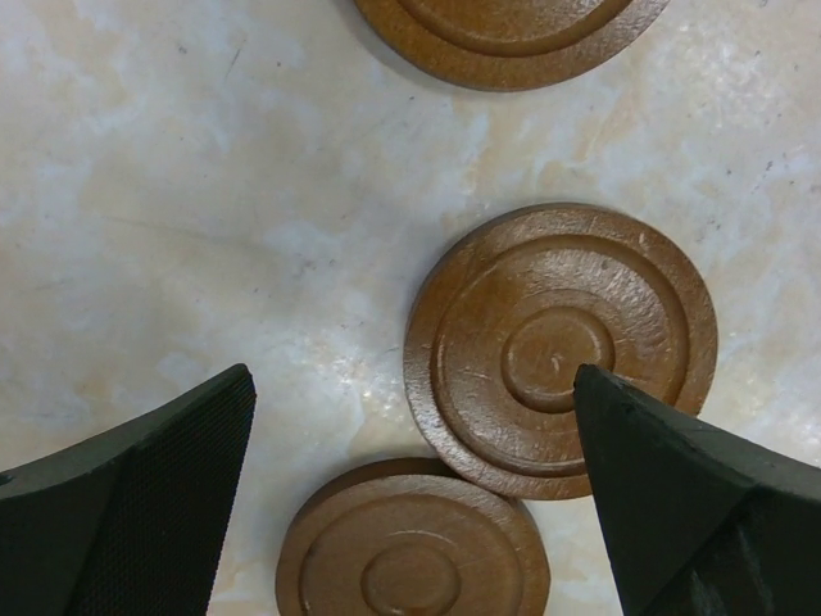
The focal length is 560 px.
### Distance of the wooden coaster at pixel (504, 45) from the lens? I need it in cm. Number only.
16.3

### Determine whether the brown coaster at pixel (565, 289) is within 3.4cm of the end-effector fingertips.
no

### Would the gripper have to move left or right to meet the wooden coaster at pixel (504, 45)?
right

